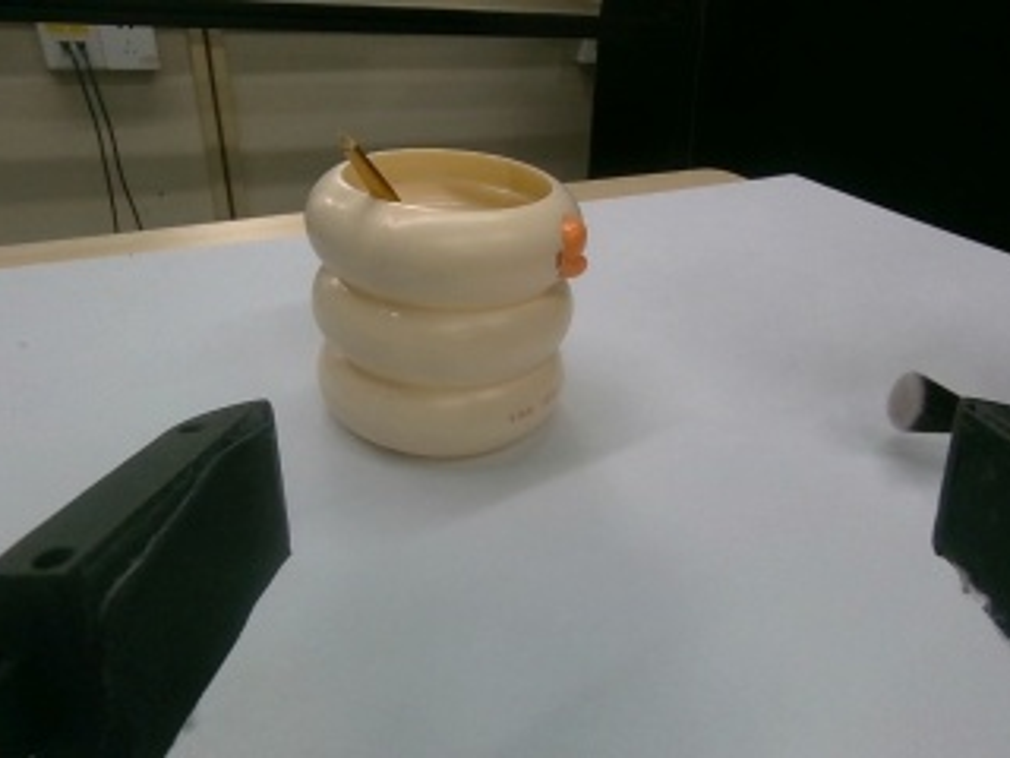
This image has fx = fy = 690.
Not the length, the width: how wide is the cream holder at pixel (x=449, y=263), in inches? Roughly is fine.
4 in
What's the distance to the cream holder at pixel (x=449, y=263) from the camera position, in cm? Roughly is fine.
22 cm
